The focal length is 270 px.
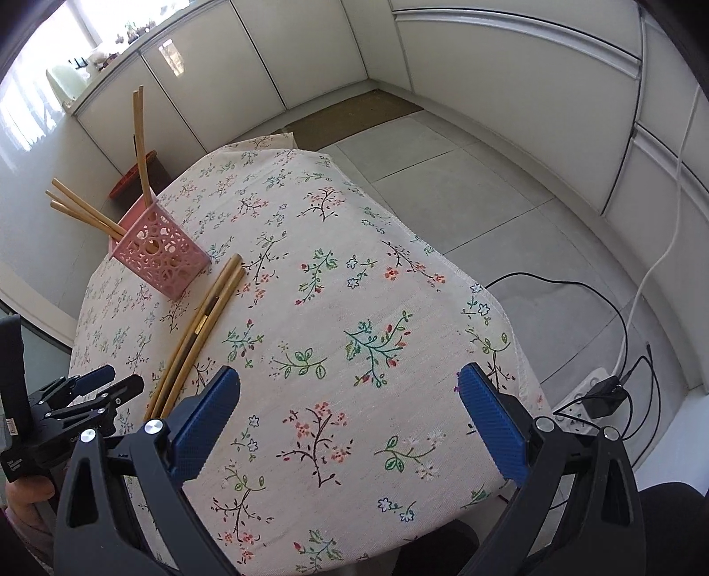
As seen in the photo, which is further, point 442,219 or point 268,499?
point 442,219

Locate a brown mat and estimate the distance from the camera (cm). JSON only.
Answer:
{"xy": [355, 118], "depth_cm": 89.7}

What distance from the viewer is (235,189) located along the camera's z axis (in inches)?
13.56

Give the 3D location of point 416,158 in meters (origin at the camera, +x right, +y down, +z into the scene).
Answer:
(0.182, -0.364, 0.662)

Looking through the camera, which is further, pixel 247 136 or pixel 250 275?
pixel 247 136

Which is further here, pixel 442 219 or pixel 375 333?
pixel 442 219

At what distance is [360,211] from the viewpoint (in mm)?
250

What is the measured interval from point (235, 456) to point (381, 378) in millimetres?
122

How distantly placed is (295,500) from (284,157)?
1.286 ft

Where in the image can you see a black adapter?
(605, 395)

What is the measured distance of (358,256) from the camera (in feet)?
0.698

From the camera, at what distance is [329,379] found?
0.560 ft

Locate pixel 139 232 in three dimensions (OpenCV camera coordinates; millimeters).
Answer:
(-199, -57, 197)

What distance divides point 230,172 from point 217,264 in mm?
210

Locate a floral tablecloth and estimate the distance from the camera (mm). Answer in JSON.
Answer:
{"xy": [355, 275], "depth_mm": 205}

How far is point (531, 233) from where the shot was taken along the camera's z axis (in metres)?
0.454

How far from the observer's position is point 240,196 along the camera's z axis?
1.073 ft

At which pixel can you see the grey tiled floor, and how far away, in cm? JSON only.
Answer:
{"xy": [465, 200], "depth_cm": 54.3}

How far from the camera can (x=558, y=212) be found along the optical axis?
45.4cm

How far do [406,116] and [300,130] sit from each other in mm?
440

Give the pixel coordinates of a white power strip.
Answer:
[581, 401]

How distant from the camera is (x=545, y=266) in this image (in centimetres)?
41.4
